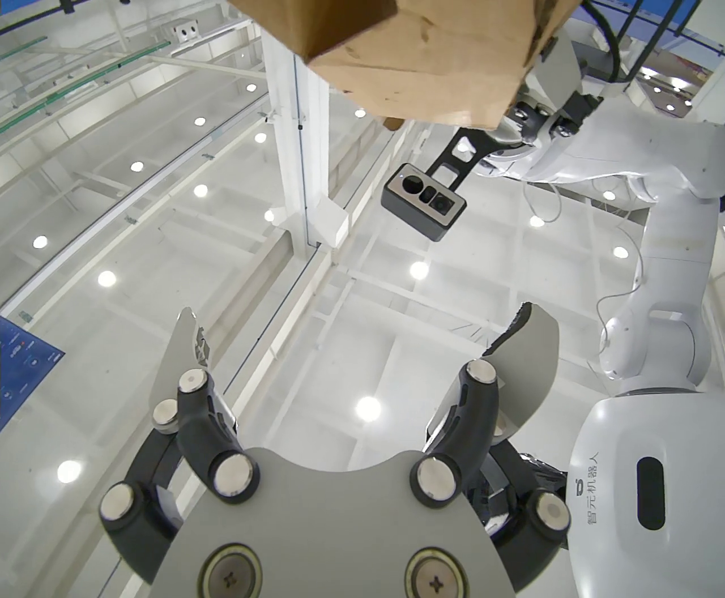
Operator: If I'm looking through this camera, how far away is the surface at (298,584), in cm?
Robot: 4.4
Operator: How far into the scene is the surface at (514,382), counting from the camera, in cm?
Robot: 8.5
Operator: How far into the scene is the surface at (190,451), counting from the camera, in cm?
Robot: 6.7
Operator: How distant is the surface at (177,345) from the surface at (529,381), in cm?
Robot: 12.3
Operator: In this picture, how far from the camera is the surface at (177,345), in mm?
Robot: 102
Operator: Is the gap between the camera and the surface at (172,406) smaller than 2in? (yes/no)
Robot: no
